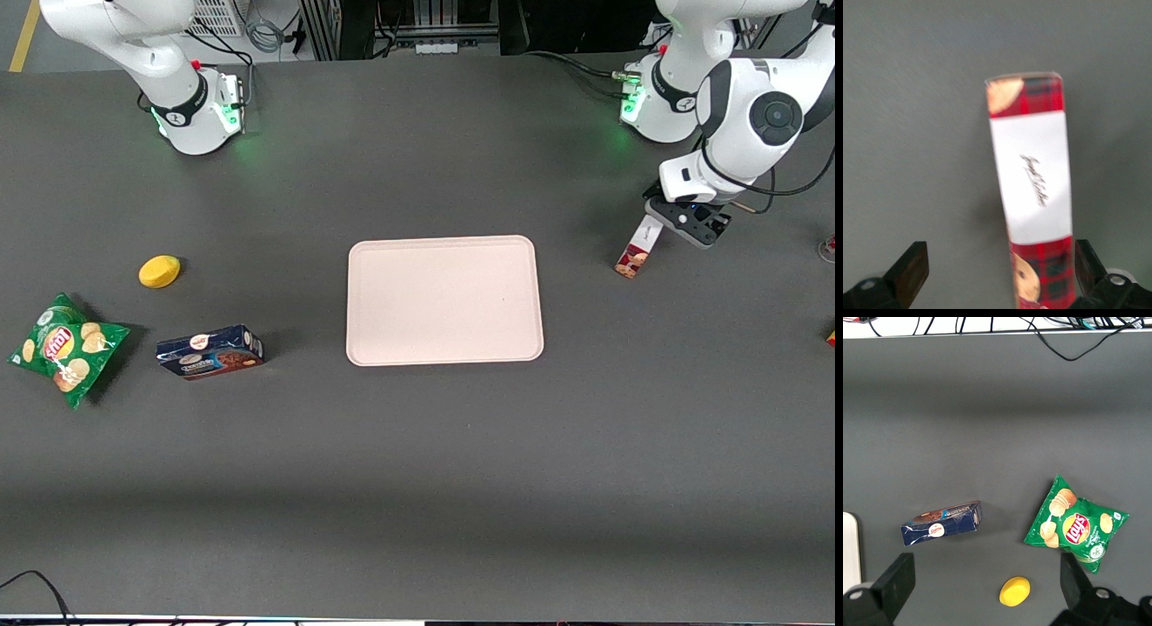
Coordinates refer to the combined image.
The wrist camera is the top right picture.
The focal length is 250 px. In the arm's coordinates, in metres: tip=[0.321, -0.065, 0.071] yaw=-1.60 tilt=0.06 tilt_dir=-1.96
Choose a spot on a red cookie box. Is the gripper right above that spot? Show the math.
Red cookie box: pixel (1032, 175)
Spot straight below the gripper: (999, 204)
Offset right in the image ~ 0.020 m
Offset up in the image ~ 0.047 m
Image right, in the arm's axes = (cos(yaw), sin(yaw)) = (cos(-1.60), sin(-1.60)) = (-0.029, -1.000)
Image up, in the arm's axes = (-sin(yaw), cos(yaw)) = (1.000, -0.029)
Move = offset right * image right + offset up * image up = 0.020 * (-0.029, -1.000) + 0.047 * (1.000, -0.029) = (0.046, -0.021) m
Target = tip + move = (0.321, -0.065) + (0.046, -0.021) = (0.367, -0.086) m
Distance to move = sqrt(0.046**2 + (-0.021)**2) = 0.051 m
Lined up (within 0.02 m)? 0.051 >= 0.02, so no
